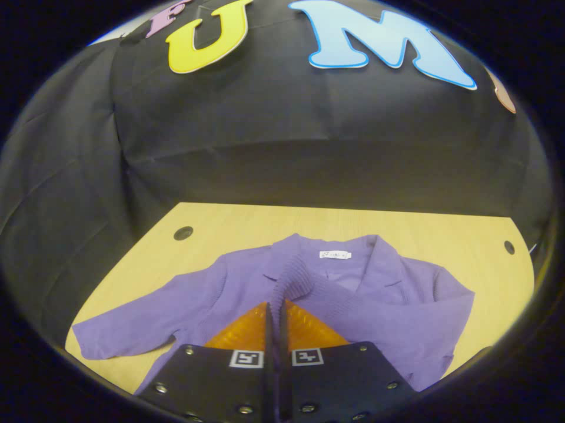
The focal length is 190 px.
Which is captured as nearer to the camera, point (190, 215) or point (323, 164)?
point (323, 164)

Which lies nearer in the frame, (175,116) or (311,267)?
(311,267)

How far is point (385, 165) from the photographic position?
33.2cm

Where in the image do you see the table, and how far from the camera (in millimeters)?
(426, 226), 322 millimeters

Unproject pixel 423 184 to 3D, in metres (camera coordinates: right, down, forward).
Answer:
(0.307, -0.069, 0.325)

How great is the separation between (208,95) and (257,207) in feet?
1.130

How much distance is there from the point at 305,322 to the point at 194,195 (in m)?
0.553

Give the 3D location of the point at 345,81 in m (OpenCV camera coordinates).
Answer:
(0.118, -0.268, 0.250)

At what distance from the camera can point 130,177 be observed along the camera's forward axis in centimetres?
57.7

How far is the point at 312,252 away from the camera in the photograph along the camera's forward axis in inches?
12.24

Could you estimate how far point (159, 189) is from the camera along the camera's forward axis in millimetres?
570

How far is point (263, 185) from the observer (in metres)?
0.451

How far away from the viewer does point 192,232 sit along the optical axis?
419mm

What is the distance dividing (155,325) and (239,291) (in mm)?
156

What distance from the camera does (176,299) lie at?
0.242 meters

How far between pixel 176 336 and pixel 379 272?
0.316m

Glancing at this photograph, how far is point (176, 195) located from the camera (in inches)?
22.40

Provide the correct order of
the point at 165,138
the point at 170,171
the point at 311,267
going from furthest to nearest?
the point at 170,171 → the point at 165,138 → the point at 311,267
